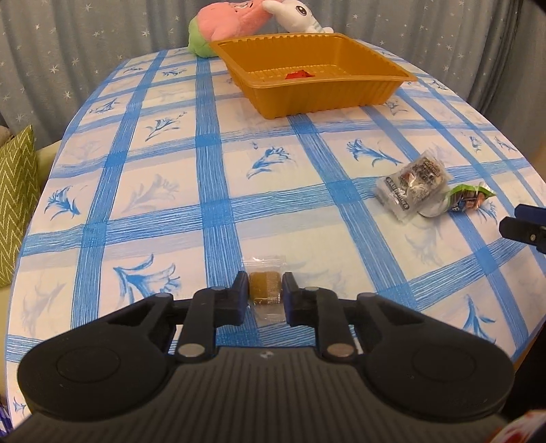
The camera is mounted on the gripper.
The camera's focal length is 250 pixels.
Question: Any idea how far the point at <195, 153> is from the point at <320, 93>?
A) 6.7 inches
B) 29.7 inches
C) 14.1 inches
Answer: A) 6.7 inches

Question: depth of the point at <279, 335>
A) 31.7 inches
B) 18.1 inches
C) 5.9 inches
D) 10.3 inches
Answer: C) 5.9 inches

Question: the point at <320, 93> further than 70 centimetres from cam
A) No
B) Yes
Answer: A) No

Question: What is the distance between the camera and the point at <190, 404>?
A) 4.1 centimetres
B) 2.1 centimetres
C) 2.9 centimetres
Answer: A) 4.1 centimetres

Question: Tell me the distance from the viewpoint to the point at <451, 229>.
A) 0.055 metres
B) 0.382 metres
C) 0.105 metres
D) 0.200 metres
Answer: D) 0.200 metres

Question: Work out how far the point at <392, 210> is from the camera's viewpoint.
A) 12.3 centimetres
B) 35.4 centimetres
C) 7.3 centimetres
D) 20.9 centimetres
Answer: D) 20.9 centimetres

